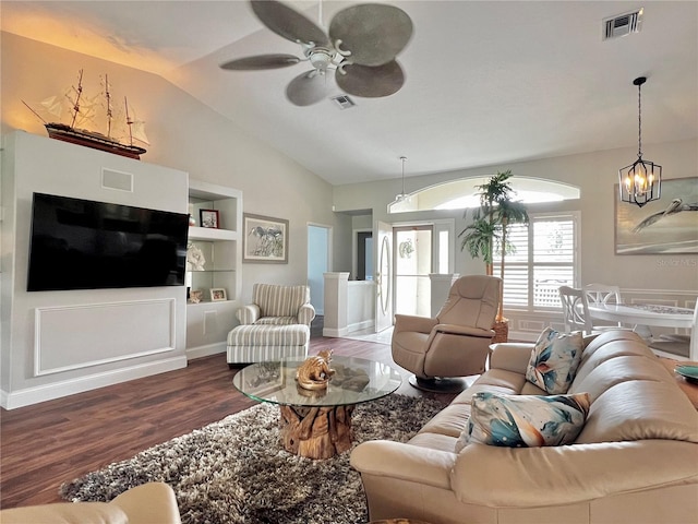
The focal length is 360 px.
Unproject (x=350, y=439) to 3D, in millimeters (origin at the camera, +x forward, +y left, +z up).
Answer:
(2262, -10, -1117)

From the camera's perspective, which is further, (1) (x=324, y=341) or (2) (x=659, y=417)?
(1) (x=324, y=341)

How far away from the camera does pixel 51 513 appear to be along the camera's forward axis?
2.02 ft

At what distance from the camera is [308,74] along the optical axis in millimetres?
2564

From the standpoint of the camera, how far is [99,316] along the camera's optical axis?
11.5ft

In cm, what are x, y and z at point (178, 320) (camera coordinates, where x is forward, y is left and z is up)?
(419, 199, -68)

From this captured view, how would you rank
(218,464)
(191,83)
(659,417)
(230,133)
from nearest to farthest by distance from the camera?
(659,417) → (218,464) → (191,83) → (230,133)

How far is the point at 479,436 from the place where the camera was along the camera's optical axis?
1.05 meters

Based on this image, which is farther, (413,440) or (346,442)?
(346,442)

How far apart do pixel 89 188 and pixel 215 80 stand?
1.95m

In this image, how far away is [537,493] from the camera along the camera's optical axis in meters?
0.86

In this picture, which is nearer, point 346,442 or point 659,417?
point 659,417

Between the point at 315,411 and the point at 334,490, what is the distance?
433 millimetres

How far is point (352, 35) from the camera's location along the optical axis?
76.4 inches

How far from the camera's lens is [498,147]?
5164mm

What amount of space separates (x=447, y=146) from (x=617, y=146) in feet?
7.45

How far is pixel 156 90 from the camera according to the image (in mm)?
4367

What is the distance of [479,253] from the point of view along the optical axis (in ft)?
19.3

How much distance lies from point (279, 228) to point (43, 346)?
11.7 ft

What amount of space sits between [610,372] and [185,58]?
4.65 metres

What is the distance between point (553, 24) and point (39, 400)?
5.43 meters

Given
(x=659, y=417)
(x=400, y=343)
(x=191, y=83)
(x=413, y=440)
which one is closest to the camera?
(x=659, y=417)

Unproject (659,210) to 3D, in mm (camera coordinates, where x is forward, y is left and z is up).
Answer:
(4723, -4083, 682)
